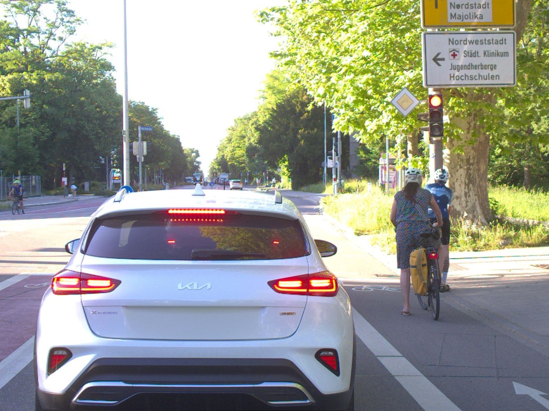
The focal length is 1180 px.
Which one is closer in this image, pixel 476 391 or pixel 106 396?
pixel 106 396

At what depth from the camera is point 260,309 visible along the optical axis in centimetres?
611

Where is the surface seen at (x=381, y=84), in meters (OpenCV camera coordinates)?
(2.13, -2.40, 23.53)

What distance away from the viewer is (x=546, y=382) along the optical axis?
940 centimetres

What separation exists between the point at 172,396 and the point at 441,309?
7.81 metres

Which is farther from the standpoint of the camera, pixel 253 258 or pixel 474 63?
pixel 474 63

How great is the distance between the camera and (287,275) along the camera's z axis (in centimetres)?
621

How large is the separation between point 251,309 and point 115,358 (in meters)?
0.76

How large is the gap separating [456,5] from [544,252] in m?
5.03

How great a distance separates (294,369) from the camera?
20.0 ft

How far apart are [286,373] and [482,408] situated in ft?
8.51

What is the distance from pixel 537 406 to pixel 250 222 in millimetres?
2923

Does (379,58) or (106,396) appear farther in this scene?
(379,58)

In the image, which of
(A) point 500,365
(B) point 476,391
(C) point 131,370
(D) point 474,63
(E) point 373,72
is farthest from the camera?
(E) point 373,72

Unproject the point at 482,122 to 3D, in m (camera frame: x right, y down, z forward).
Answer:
(4.55, -1.80, 25.78)

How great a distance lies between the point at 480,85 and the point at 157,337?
17074mm

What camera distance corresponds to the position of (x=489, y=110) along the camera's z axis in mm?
25668

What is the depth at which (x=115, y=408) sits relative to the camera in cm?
604

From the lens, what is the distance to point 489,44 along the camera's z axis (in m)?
22.3

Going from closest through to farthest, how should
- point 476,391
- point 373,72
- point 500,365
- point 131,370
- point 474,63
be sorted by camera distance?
point 131,370 < point 476,391 < point 500,365 < point 474,63 < point 373,72

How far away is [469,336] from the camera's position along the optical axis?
1200cm

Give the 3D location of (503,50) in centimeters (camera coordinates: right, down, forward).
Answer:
(435, -292, 2237)

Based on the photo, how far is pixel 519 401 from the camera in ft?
28.0
